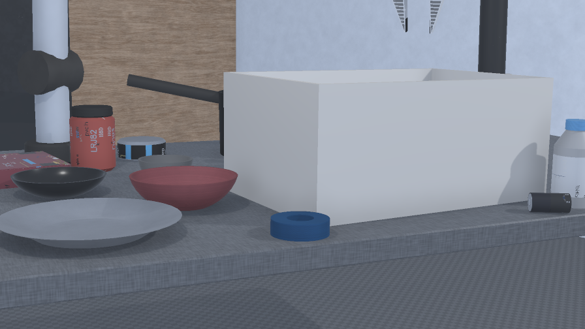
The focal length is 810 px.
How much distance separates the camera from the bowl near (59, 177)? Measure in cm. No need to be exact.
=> 118
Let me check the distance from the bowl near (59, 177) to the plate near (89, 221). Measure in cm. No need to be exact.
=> 24
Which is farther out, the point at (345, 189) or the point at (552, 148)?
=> point at (552, 148)
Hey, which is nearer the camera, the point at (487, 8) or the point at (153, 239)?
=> point at (153, 239)
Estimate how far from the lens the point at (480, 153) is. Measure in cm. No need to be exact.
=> 107
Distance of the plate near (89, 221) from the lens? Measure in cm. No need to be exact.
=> 96
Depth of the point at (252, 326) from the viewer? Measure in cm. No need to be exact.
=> 229
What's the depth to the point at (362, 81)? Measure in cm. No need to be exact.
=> 126
